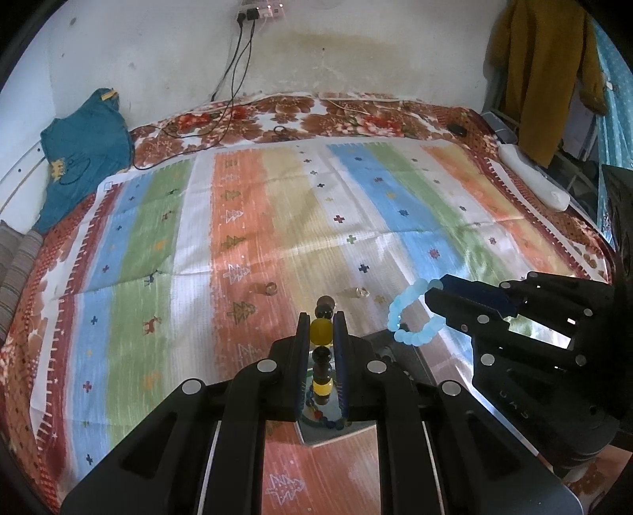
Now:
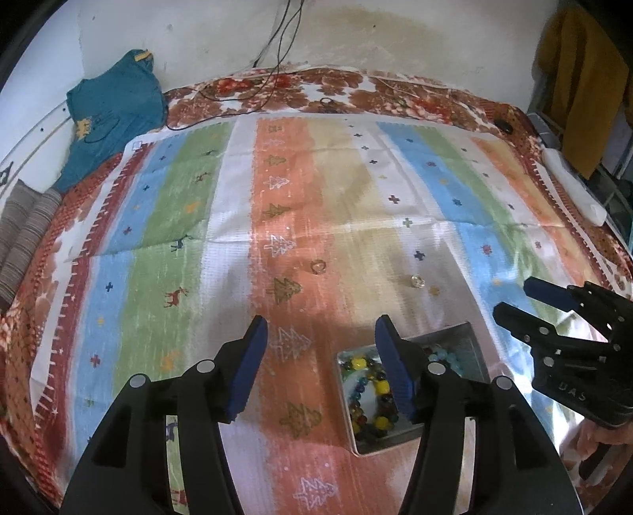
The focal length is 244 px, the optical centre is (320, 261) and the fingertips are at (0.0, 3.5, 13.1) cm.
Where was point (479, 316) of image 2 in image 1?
[426, 319]
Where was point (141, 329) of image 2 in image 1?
[125, 356]
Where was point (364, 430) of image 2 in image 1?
[324, 428]
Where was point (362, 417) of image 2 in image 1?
[322, 417]
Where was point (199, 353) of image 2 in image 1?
[174, 372]
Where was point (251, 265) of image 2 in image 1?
[213, 292]
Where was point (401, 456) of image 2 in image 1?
[360, 451]
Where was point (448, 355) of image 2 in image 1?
[395, 357]
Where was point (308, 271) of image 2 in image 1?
[261, 293]
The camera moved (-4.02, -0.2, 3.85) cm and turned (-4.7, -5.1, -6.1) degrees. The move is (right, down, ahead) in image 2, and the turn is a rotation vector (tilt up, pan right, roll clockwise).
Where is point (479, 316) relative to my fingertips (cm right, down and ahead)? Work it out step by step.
Same point in image 1: (426, 319)
Lens distortion: too large to triangulate
Depth by eye ≈ 25.9 cm
Right of the camera ≈ 20.4 cm
Down from the camera ≈ 7.1 cm
Offset = (right, down, depth) - fingertips = (20.4, 7.1, 25.9) - (0.0, 3.5, 13.1) = (20.4, 3.6, 12.8) cm
Would the fingertips close on that exact spot? no
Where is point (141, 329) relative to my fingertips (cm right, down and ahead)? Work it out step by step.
Same point in image 1: (125, 356)
Lens distortion: too large to triangulate
Depth by eye ≈ 23.0 cm
Right of the camera ≈ -21.9 cm
Down from the camera ≈ 8.3 cm
Offset = (right, down, depth) - fingertips = (-21.9, 8.3, 23.0) - (0.0, 3.5, 13.1) = (-21.9, 4.8, 9.9) cm
Would the fingertips close on that exact spot? no
